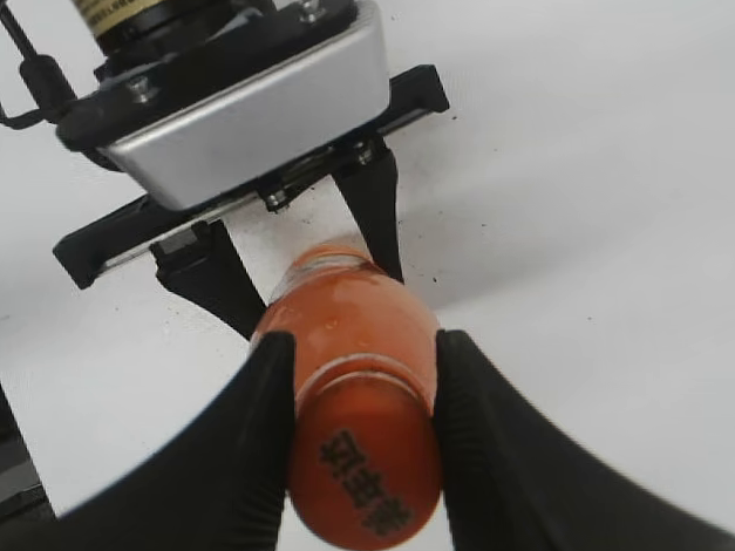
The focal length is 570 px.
Question: Give the depth of pixel (334,453) relative to the camera.
Answer: 10.4 cm

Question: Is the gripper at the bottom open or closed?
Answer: It is partly open, with its fingers on either side of an orange object.

Question: Which of the two, the orange cap @ (365,464) or pixel (510,210), is further from the camera?
Answer: Pixel (510,210)

Question: Which one's further back, pixel (232,457) or pixel (485,367)?
Answer: Pixel (485,367)

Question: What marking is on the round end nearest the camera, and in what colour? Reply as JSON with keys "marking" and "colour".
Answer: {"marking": "Chinese characters", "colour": "black"}

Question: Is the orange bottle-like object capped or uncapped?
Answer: It appears to be capped.

